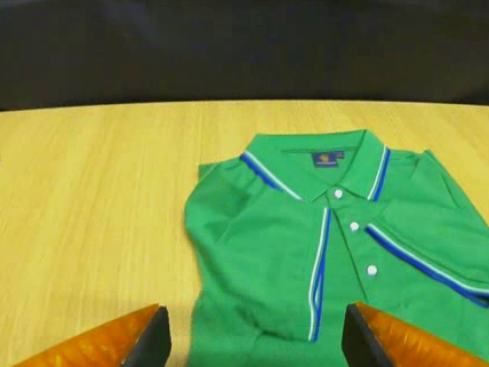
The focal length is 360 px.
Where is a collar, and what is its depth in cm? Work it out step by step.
Position in the image: (362, 177)
Opposite edges: (249, 166), (386, 164)
Apparent span = √((386 - 249)² + (166 - 164)²) = 137 px
True span ≈ 15.3 cm
Depth = focal length · true span / apparent span = 360 · 15.3 / 137 = 40.2 cm
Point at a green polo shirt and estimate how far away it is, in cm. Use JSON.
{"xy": [337, 223], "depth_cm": 32.2}
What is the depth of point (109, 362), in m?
0.094
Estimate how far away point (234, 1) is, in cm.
41.4
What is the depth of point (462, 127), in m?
0.491
